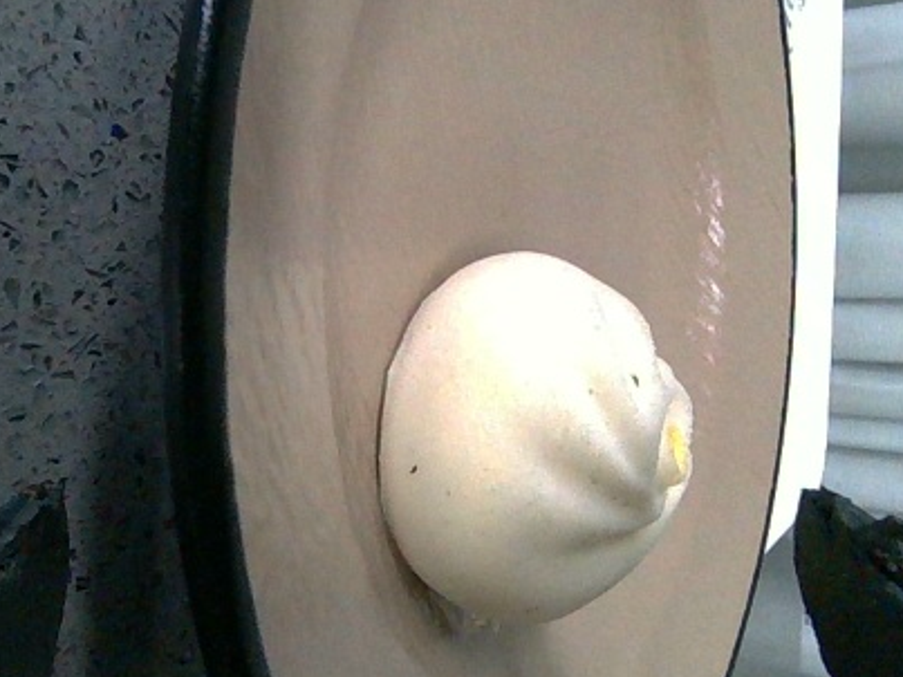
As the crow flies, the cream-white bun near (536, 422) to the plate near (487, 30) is 8 centimeters.
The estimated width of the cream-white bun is 5 centimeters.
